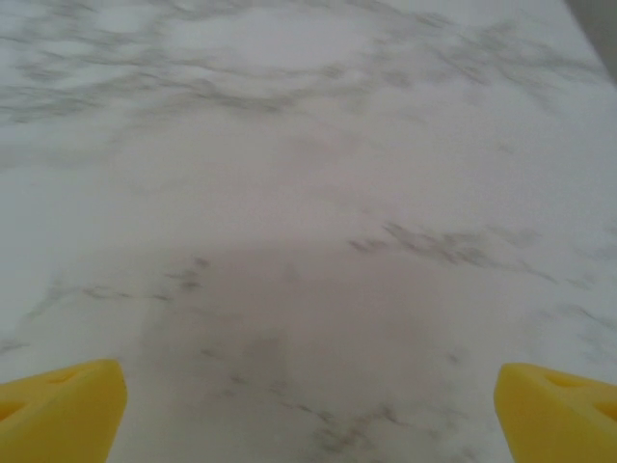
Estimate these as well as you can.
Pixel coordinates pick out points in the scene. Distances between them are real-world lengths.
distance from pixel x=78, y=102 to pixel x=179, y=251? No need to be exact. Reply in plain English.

Going straight from pixel x=78, y=102 to pixel x=179, y=251 covers 4 inches.

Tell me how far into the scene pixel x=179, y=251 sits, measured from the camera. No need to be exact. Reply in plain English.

Pixel x=179, y=251 has a depth from the camera of 6 inches.

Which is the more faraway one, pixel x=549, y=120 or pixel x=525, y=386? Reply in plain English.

Between pixel x=525, y=386 and pixel x=549, y=120, the one that lies farther from the camera is pixel x=549, y=120.

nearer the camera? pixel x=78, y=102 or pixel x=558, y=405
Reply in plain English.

In the depth comparison of pixel x=78, y=102 and pixel x=558, y=405, the closer one is pixel x=558, y=405.

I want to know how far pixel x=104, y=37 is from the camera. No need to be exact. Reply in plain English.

The photo places pixel x=104, y=37 at a depth of 8 inches.

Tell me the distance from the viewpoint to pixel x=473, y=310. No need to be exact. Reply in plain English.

The camera sees pixel x=473, y=310 at a depth of 7 inches.

